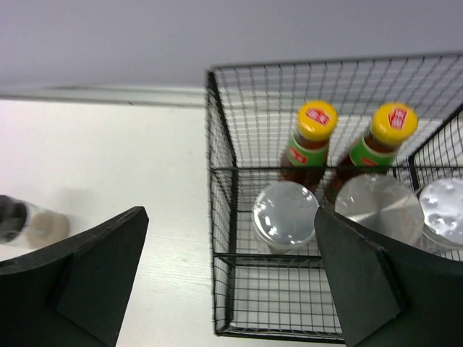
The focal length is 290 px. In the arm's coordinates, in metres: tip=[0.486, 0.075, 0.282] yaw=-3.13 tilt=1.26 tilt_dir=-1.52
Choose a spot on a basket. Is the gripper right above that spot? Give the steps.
Basket: pixel (269, 296)
Going straight down, the gripper lands at: (254, 262)
Error right in the image ≈ 0.019 m
Error up in the image ≈ -0.043 m
Image right, in the arm's axes = (cos(yaw), sin(yaw)) = (cos(-3.13), sin(-3.13)) = (-1.000, -0.012)
Image up, in the arm's axes = (-sin(yaw), cos(yaw)) = (0.012, -1.000)
Move = error right × image right + error up × image up = 0.019 × (-1.000, -0.012) + (-0.043) × (0.012, -1.000) = (-0.020, 0.043) m
Goal = tip + move = (0.486, 0.075) + (-0.020, 0.043) = (0.466, 0.118) m
Length of the move = √((-0.020)² + 0.043²) = 0.047 m
Lined up (within 0.02 m)? 0.047 ≥ 0.02, so no
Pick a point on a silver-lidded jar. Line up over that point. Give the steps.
Silver-lidded jar: pixel (285, 206)
Going straight down, the gripper lands at: (254, 262)
Error right in the image ≈ 0.035 m
Error up in the image ≈ 0.030 m
Image right, in the arm's axes = (cos(yaw), sin(yaw)) = (cos(-3.13), sin(-3.13)) = (-1.000, -0.012)
Image up, in the arm's axes = (-sin(yaw), cos(yaw)) = (0.012, -1.000)
Move = error right × image right + error up × image up = 0.035 × (-1.000, -0.012) + 0.030 × (0.012, -1.000) = (-0.035, -0.030) m
Goal = tip + move = (0.486, 0.075) + (-0.035, -0.030) = (0.451, 0.045) m
Length of the move = √((-0.035)² + (-0.030)²) = 0.046 m
Already lined up (within 0.02 m)? 0.046 ≥ 0.02, so no
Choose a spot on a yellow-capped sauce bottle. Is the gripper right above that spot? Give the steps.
Yellow-capped sauce bottle: pixel (394, 122)
Going straight down, the gripper lands at: (254, 262)
Error right in the image ≈ 0.120 m
Error up in the image ≈ 0.081 m
Image right, in the arm's axes = (cos(yaw), sin(yaw)) = (cos(-3.13), sin(-3.13)) = (-1.000, -0.012)
Image up, in the arm's axes = (-sin(yaw), cos(yaw)) = (0.012, -1.000)
Move = error right × image right + error up × image up = 0.120 × (-1.000, -0.012) + 0.081 × (0.012, -1.000) = (-0.119, -0.082) m
Goal = tip + move = (0.486, 0.075) + (-0.119, -0.082) = (0.367, -0.007) m
Length of the move = √((-0.119)² + (-0.082)²) = 0.145 m
Lined up (within 0.02 m)? 0.145 ≥ 0.02, so no
